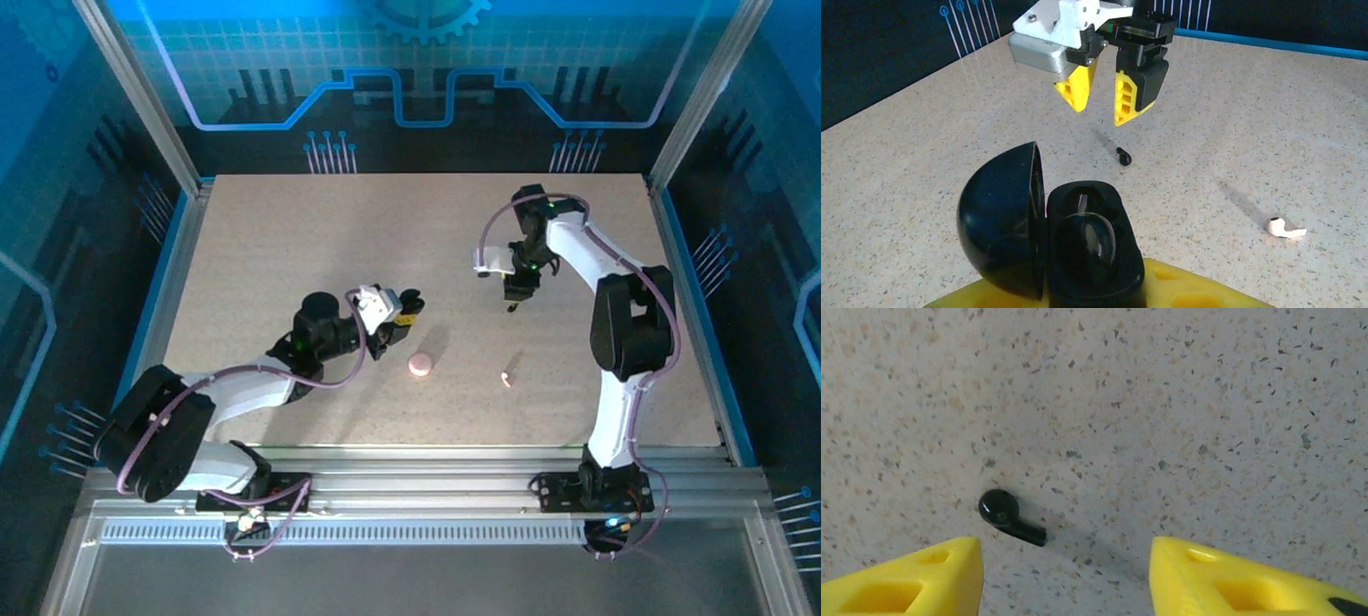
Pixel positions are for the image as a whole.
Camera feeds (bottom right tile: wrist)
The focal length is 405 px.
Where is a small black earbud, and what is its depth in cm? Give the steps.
Position in the image: (1009, 516)
Opposite edges: (982, 496), (1044, 542)
Apparent span = √((1044 − 982)² + (542 − 496)²) = 77 px
Actual span ≈ 3.1 cm
Depth = focal length × actual span ÷ apparent span = 405 × 3.1 ÷ 77 = 16.3 cm
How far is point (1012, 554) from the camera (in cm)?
16.4
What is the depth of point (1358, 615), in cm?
5.7
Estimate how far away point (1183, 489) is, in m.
0.17
